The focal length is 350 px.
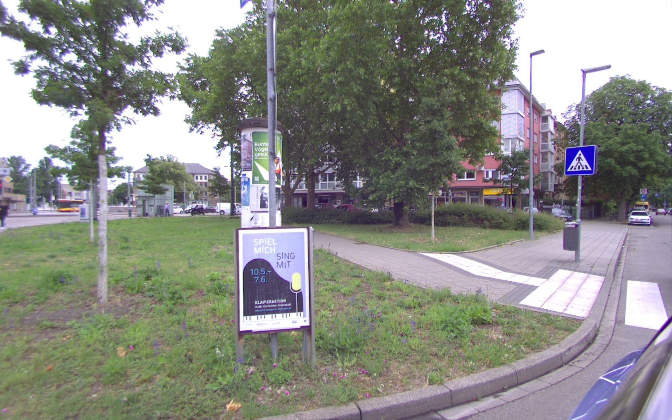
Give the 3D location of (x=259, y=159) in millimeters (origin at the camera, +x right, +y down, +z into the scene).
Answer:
(-2348, -1451, 11353)

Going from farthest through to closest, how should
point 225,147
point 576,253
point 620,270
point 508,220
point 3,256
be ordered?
point 225,147, point 508,220, point 576,253, point 3,256, point 620,270

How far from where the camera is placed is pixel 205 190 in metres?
40.0

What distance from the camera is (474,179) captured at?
42.8 meters

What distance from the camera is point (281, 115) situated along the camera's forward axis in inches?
111

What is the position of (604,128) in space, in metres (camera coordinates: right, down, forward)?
(30.75, -8.35, 39.07)

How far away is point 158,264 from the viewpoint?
684cm

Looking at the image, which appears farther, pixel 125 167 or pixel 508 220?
pixel 508 220

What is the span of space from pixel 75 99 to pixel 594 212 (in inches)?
2099

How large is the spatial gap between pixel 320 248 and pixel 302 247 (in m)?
0.69

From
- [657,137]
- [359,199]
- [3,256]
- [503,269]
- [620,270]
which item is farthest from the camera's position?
[657,137]

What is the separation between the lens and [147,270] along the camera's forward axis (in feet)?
22.2

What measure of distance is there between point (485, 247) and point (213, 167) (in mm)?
35005

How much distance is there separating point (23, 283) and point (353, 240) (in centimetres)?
1095

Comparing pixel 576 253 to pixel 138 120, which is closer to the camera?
pixel 138 120

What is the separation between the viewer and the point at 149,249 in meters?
11.6

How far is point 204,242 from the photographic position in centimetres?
1394

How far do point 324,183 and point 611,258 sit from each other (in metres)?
39.8

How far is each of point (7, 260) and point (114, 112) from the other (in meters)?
6.37

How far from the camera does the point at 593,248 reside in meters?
12.5

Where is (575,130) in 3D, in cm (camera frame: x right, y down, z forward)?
(3225, -967, 4598)

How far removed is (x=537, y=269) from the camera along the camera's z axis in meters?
8.19

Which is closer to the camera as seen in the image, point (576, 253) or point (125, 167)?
point (576, 253)
